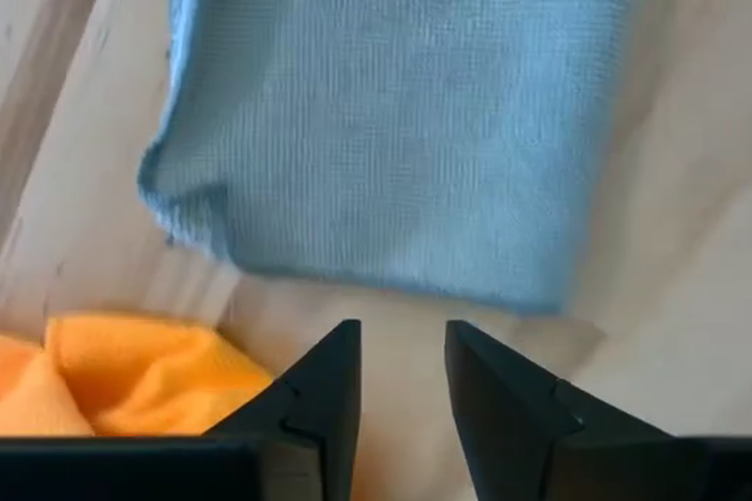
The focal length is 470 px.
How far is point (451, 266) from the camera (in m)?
0.162
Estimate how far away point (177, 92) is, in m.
0.155
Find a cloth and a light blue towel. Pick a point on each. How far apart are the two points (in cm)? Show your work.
Cloth: pixel (129, 375), depth ~ 16.4 cm
Light blue towel: pixel (375, 152), depth ~ 15.7 cm
Difference across the image ~ 11.6 cm
Depth difference = 16.4 - 15.7 = 0.7 cm
Straight-line distance = sqrt(difference across the image**2 + depth difference**2) = sqrt(11.6**2 + 0.7**2) = 11.6 cm
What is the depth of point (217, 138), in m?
0.161
